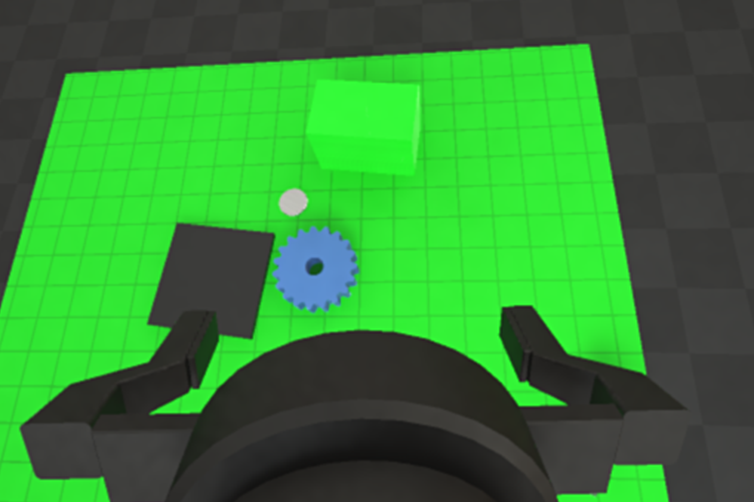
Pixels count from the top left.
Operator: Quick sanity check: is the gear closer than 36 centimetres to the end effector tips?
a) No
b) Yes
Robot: b) Yes
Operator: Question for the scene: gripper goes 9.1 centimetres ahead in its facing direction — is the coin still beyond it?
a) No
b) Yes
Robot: b) Yes
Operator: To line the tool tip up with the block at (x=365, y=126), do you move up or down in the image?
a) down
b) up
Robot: b) up
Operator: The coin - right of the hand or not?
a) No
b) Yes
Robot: a) No
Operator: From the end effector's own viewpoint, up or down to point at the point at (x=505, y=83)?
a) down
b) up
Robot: b) up
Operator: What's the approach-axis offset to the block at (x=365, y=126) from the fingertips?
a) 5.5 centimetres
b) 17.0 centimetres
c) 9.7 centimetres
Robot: b) 17.0 centimetres
